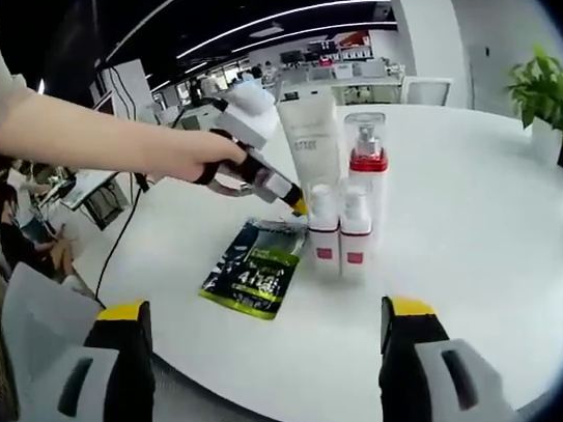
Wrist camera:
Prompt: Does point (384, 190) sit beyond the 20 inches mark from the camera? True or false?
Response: false

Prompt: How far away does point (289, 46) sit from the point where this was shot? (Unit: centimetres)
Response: 418 centimetres

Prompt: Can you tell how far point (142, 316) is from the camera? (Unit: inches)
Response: 3 inches

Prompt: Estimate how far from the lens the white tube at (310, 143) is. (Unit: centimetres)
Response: 21 centimetres

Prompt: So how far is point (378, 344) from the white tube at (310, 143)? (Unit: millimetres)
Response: 211 millimetres

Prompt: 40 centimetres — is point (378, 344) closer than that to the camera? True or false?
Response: true

